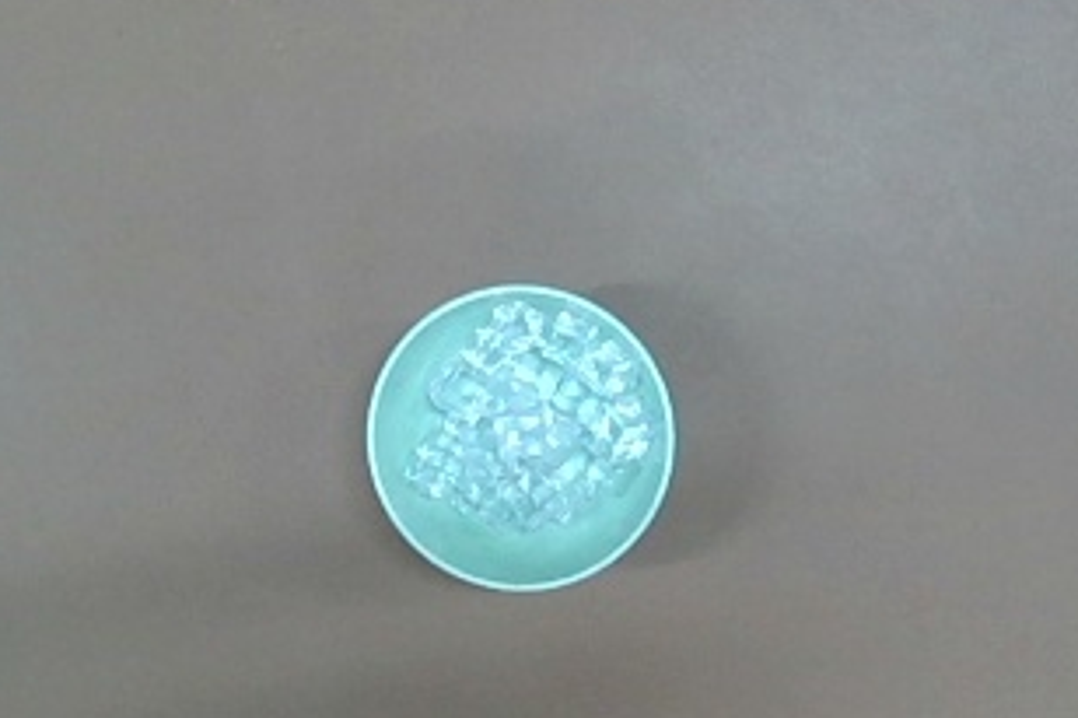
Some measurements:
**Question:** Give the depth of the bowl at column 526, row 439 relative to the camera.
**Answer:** 61.6 cm

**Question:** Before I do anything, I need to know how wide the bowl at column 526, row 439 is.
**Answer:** 13.7 cm

